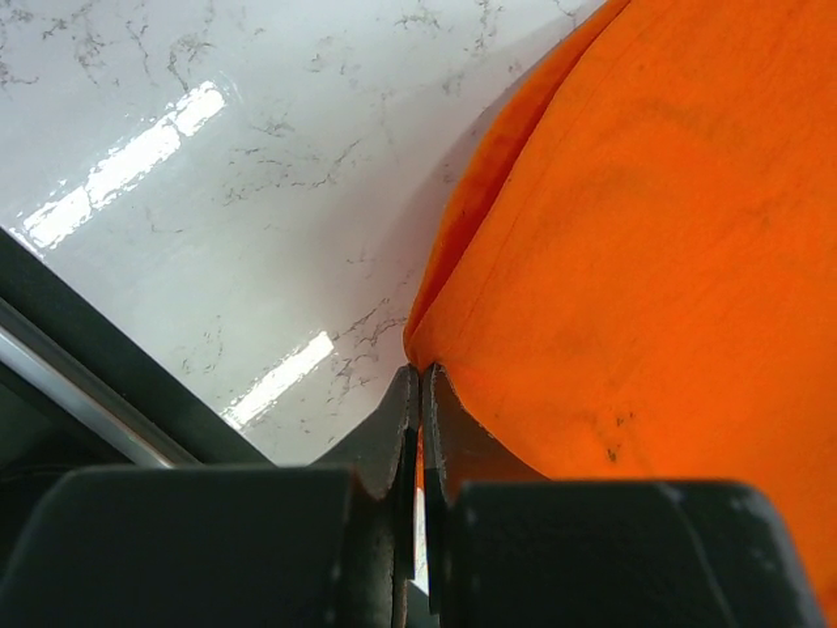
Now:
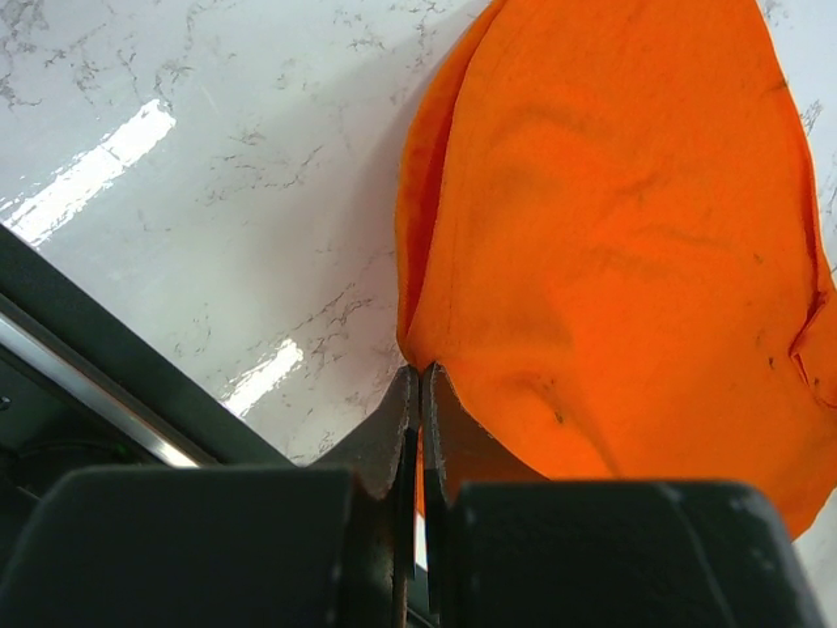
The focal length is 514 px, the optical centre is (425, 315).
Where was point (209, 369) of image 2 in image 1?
[220, 388]
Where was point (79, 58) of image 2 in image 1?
[82, 29]
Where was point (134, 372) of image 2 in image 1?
[137, 387]
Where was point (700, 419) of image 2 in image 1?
[774, 465]
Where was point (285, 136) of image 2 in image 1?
[318, 128]
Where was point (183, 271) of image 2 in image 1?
[195, 279]
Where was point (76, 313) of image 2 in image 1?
[75, 320]
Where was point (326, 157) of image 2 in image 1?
[363, 153]
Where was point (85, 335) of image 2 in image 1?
[85, 345]
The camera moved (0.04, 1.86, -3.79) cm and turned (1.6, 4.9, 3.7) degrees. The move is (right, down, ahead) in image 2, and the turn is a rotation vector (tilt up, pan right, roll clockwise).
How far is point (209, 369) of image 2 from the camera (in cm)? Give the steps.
In image 1: (220, 388)
Lens distortion: small
Corrected for the turn = (220, 388) rotated by (-1.6, -4.9, -3.7) degrees = (172, 421)
Shift in y = 421 − 369 = 52 px
Pixels from centre = 421 − 315 = 106 px
Depth = (focal length × move down − pixels from centre × move ahead) ÷ shift = (514 × 1.86 − 106 × (-3.79)) ÷ 52 = (956.04 − (-401.74)) ÷ 52 = 1357.78 ÷ 52 = 26.1 cm
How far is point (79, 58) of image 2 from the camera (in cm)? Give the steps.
In image 1: (82, 29)
Lens distortion: small
Corrected for the turn = (82, 29) rotated by (-1.6, -4.9, -3.7) degrees = (2, 55)
Shift in x = 2 − 79 = -77 px
Pixels from centre = 2 − 425 = -423 px
Depth = (focal length × move right − pixels from centre × move ahead) ÷ shift = (514 × 0.04 − (-423) × (-3.79)) ÷ (-77) = (20.56 − 1603.17) ÷ (-77) = -1582.61 ÷ (-77) = 20.6 cm
